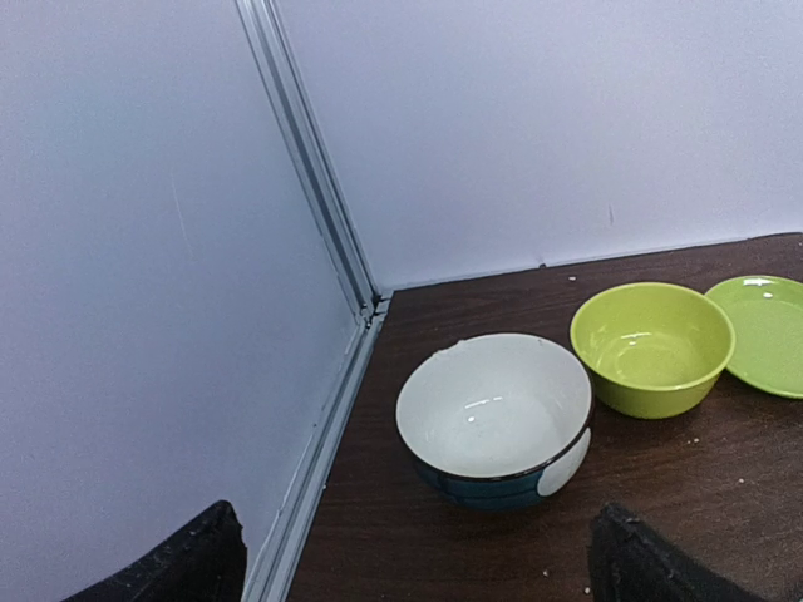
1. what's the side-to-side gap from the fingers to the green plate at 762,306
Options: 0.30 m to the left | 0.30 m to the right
0.30 m to the right
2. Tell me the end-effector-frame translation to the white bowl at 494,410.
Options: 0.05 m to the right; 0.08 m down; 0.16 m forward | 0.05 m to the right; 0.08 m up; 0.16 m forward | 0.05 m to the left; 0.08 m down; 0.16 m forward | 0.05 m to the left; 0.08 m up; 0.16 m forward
0.05 m to the right; 0.08 m down; 0.16 m forward
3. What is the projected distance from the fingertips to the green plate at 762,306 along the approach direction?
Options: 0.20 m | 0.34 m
0.20 m
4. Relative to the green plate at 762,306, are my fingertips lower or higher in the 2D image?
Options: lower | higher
lower
